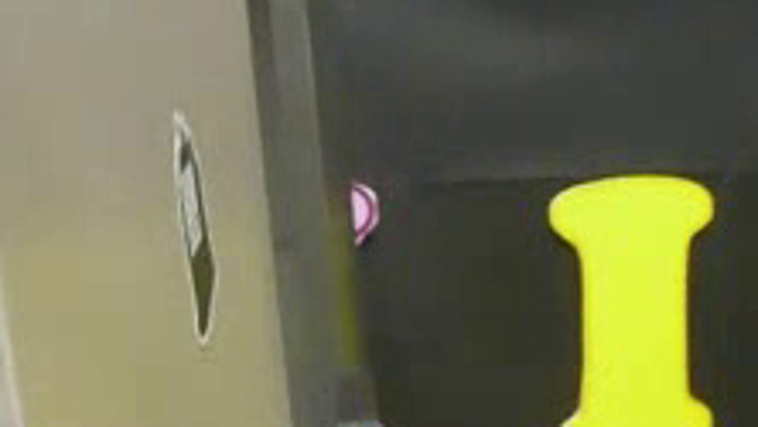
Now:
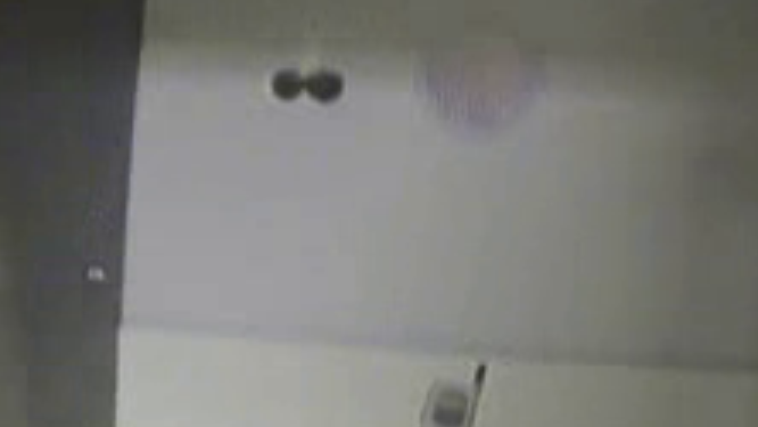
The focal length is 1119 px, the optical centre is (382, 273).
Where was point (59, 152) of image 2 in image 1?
out of view
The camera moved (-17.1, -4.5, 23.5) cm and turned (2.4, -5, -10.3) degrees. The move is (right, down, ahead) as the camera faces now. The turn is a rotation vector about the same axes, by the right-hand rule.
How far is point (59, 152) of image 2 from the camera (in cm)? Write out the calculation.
Same point in image 1: out of view, so can't triangulate
Depth by eye: about 43.8 cm
